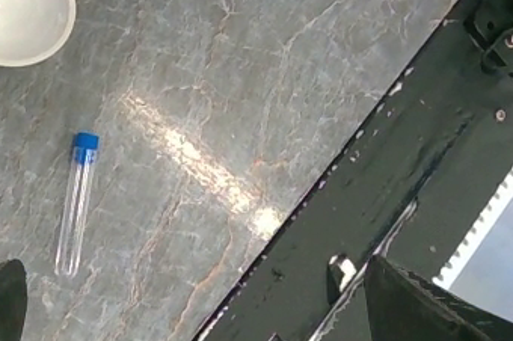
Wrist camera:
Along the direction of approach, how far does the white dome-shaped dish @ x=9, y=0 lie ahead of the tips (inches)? 8.0 in
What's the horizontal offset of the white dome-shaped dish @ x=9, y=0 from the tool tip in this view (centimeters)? 10.1 cm to the left
